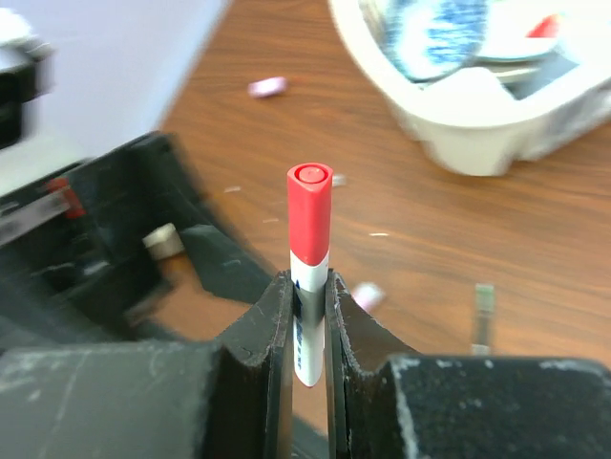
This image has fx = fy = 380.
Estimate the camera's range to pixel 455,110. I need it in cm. Roughly 28.5 centimeters from the viewpoint.
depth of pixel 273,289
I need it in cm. About 12.1 centimeters.
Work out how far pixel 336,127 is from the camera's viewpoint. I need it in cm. Roughly 51.8 centimeters.
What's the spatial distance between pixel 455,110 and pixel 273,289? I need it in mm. roughly 233 millimeters
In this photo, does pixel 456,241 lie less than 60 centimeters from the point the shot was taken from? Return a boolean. True
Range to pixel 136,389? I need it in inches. Its depth is about 1.3 inches.
